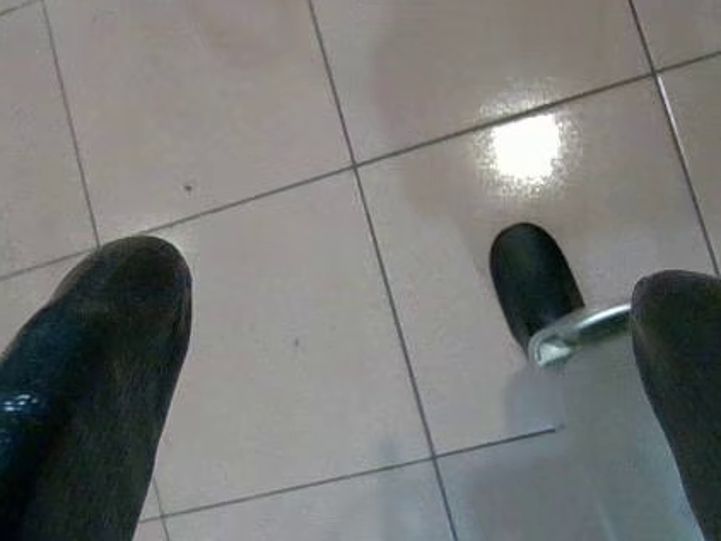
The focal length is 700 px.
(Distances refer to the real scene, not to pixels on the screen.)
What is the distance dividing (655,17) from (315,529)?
22.77 inches

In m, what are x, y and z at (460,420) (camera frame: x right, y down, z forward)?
(0.094, 0.140, 0.661)

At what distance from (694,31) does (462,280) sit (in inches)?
11.89

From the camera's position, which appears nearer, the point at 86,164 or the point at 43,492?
the point at 43,492

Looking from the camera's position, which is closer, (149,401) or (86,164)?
(149,401)

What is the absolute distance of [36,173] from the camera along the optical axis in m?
0.778

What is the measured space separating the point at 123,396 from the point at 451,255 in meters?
0.596

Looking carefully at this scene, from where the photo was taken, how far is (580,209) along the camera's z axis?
24.72 inches

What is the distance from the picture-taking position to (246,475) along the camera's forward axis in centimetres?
72.0

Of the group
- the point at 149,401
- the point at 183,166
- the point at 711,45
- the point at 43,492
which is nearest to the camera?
the point at 43,492

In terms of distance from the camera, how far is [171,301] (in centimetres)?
9.3

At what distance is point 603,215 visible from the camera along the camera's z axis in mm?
623

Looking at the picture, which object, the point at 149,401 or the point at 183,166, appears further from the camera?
the point at 183,166

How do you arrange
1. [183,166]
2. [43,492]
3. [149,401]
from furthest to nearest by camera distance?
[183,166] > [149,401] > [43,492]

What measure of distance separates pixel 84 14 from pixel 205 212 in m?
0.267

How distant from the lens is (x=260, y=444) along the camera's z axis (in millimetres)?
713

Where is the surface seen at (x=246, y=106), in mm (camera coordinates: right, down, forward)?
(-116, -168, 710)

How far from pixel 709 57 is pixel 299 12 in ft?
1.270

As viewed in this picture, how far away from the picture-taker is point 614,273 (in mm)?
621

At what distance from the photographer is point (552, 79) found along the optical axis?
0.632 m

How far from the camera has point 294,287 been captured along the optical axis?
0.701m

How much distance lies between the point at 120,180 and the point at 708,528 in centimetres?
74.0

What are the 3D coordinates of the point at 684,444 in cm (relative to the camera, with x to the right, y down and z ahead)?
(4.1, 2.2, 9.0)
